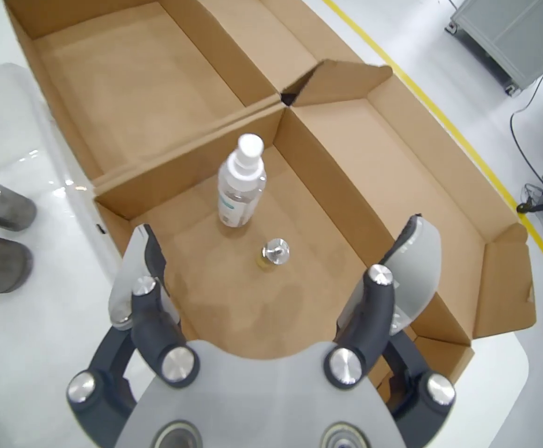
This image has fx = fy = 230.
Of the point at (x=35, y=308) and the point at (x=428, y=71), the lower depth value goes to the point at (x=35, y=308).
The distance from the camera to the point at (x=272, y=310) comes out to 9.7 in.
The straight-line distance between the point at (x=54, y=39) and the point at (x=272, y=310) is 18.5 in.
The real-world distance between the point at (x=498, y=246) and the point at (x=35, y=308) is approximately 22.3 in.
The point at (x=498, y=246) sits 11.9 in from the camera.
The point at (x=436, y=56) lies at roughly 59.3 in from the camera.
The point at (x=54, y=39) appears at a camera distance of 10.6 in.
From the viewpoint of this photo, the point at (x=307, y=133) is 9.5 in away.
